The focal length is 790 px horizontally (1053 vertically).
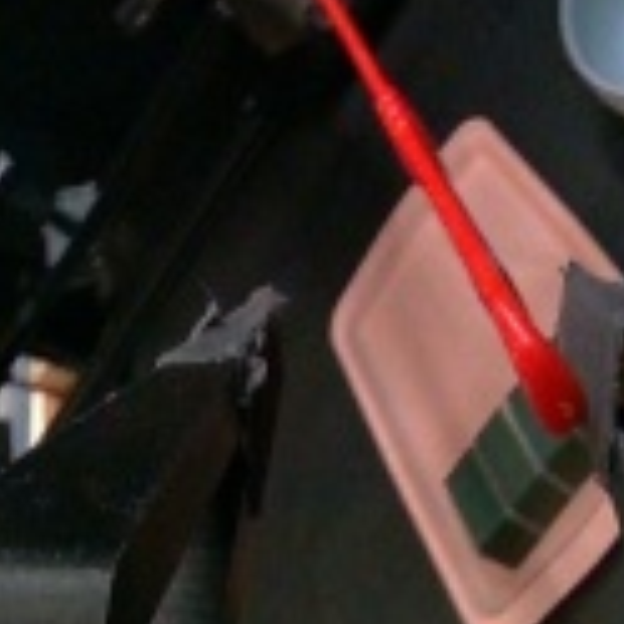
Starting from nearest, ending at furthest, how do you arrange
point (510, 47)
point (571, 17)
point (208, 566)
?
1. point (208, 566)
2. point (571, 17)
3. point (510, 47)

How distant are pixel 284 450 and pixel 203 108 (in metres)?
0.34

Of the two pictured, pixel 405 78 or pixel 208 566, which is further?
pixel 405 78

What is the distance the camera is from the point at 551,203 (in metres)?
0.47

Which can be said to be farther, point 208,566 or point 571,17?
point 571,17

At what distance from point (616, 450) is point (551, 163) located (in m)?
0.39

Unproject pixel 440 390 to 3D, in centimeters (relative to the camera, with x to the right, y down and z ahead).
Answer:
(8.0, 3.6, 49.1)

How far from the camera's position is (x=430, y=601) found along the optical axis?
45.4cm

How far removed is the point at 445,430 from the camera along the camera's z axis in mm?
479

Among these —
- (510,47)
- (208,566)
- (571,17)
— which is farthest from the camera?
(510,47)

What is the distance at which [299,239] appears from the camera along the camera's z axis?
25.63 inches

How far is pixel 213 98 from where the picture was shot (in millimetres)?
806

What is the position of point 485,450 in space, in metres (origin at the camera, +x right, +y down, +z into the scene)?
(0.091, 0.054, 0.412)

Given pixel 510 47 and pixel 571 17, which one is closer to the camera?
pixel 571 17

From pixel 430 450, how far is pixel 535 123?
175mm

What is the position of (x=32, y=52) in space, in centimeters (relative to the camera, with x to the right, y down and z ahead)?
(-25.5, -17.9, 73.5)

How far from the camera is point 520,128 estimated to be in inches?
20.31

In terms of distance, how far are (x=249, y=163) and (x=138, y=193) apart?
0.536ft

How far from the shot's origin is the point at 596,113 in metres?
0.47

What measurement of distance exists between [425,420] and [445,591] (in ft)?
0.26

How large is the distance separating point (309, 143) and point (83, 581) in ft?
2.04

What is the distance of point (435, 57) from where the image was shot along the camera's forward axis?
60.1cm

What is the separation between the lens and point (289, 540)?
1.799ft
